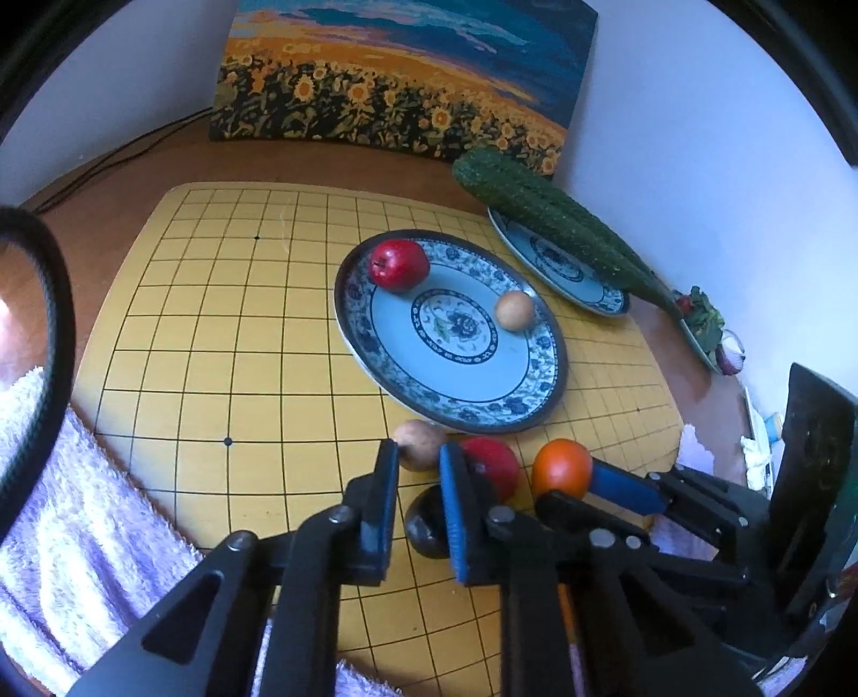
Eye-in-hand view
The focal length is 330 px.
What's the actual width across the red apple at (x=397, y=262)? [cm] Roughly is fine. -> 3 centimetres
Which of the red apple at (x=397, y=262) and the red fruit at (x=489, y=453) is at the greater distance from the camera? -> The red apple
